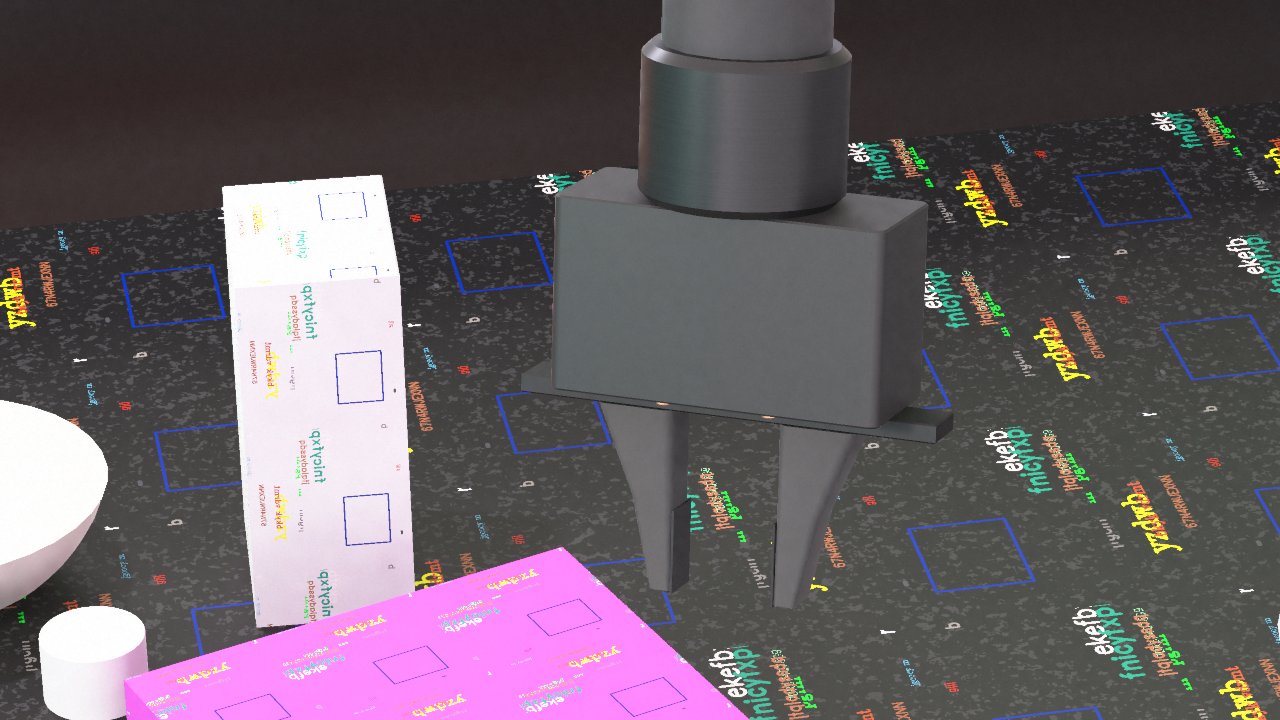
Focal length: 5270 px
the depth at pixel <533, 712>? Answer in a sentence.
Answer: It's about 2.00 m away.
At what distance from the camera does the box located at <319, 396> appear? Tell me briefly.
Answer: 2.12 m from the camera.
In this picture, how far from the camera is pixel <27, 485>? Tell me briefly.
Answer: Somewhere near 2.23 m.
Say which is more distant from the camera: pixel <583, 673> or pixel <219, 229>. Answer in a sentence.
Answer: That would be pixel <219, 229>.
